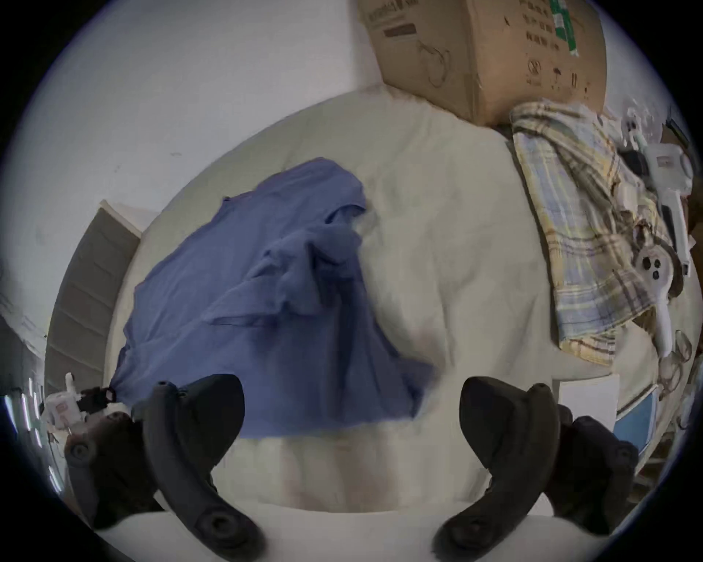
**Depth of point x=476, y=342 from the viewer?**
13 cm from the camera.

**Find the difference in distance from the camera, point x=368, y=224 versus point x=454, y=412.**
Roughly 10 cm.

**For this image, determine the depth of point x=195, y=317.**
Somewhere near 24 cm.

